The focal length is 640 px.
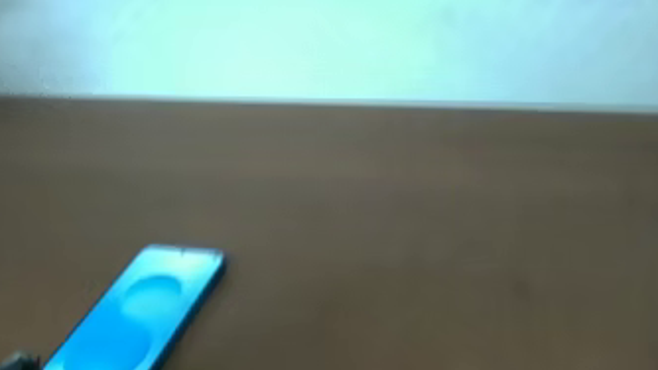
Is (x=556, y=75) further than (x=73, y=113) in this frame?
No

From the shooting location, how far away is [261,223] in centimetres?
53.3

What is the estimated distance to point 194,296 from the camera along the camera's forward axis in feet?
1.495

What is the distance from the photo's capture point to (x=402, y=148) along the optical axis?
1.995 feet

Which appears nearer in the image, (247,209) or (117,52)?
(247,209)

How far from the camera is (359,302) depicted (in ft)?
1.456

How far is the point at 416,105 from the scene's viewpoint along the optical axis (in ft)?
2.228

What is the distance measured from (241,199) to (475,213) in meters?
0.203

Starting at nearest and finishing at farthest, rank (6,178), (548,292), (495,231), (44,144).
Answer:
(548,292), (495,231), (6,178), (44,144)

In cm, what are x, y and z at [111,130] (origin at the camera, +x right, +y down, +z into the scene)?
(-23.8, -6.0, 71.1)

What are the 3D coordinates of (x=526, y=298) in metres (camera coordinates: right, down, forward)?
(0.134, 0.076, 0.428)

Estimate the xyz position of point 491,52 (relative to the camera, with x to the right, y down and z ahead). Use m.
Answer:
(0.163, -0.133, 0.625)

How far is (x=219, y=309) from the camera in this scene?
1.487 feet

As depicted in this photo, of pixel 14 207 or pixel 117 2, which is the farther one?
pixel 117 2

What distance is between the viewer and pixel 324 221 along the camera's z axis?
526 mm

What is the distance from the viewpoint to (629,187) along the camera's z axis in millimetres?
515

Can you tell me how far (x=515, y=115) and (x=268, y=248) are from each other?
0.974 ft

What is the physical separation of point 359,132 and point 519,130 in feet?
0.515

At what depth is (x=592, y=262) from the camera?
44.7cm

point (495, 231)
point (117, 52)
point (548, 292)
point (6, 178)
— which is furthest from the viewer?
point (117, 52)

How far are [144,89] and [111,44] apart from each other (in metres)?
0.063

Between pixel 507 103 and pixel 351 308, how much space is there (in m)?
0.319

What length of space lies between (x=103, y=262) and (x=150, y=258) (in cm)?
4.4
